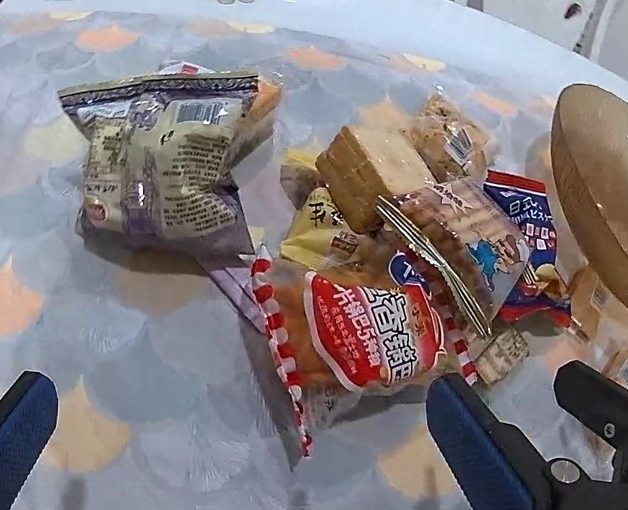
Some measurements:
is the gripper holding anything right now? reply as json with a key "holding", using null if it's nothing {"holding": null}
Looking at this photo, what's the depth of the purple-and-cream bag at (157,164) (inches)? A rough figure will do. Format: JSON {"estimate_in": 8}
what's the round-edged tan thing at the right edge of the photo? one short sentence it looks like a wooden bowl, only partly in view.
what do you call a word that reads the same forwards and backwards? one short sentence it's called a palindrome.
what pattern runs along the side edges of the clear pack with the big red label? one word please stripes
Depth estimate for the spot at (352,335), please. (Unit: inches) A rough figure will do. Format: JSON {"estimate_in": 8}
